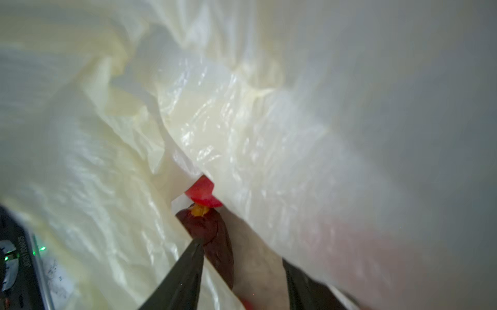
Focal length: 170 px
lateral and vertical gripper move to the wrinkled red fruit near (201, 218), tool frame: 38 millimetres left and 28 millimetres down.
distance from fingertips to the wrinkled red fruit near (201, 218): 67 millimetres.
